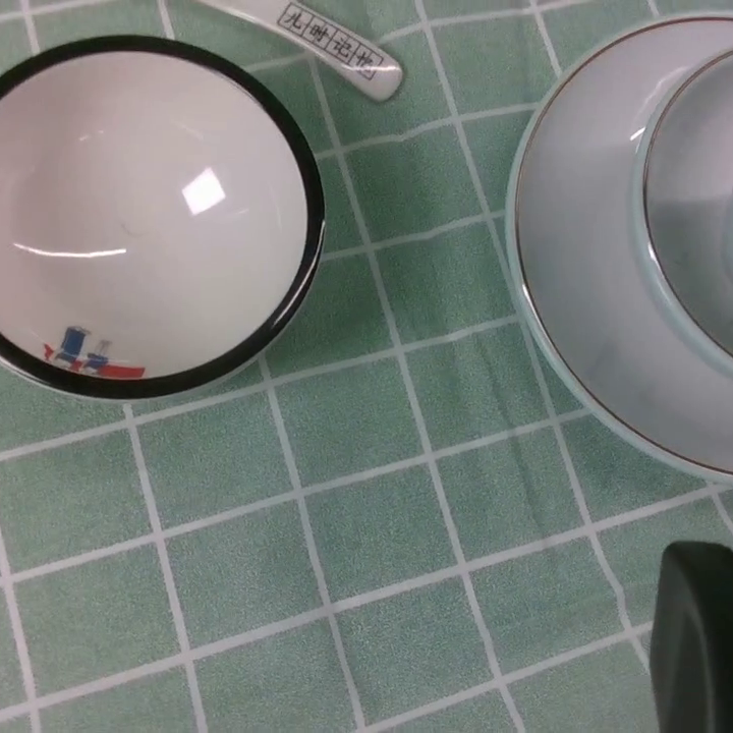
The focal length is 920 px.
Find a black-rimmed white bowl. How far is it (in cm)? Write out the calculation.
Position in the image: (124, 203)
Edge pixels: (78, 41), (172, 393)
Apparent span = sqrt((172 - 78)**2 + (393 - 41)**2) = 364 px
Physical span ~ 11.3 cm
Distance = focal length * physical span / apparent span = 920 * 11.3 / 364 = 28.6 cm
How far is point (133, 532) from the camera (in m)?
0.30
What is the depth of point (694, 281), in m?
0.33
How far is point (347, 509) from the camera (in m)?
0.31
